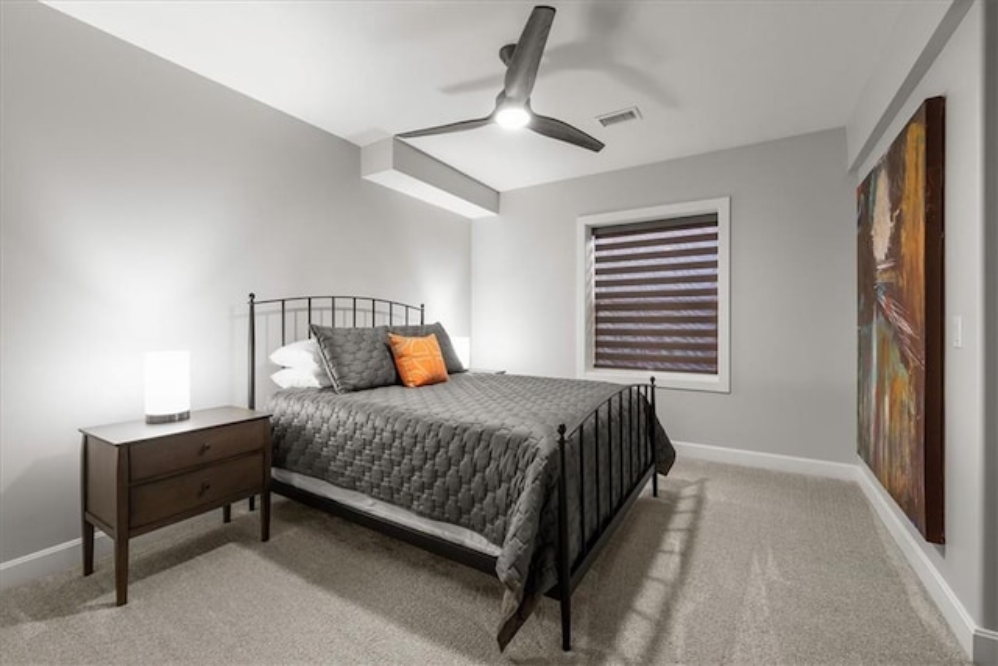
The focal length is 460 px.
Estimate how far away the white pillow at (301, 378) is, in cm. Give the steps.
Opposite edges: (270, 378), (328, 378)
Actual span ≈ 36.0 cm
Apparent span = 328 - 270 = 58 px
Depth = focal length · actual span / apparent span = 460 · 36.0 / 58 = 285.5 cm
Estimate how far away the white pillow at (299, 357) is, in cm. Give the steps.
Opposite edges: (269, 358), (321, 358)
Actual span ≈ 33.1 cm
Apparent span = 321 - 269 = 52 px
Depth = focal length · actual span / apparent span = 460 · 33.1 / 52 = 292.8 cm
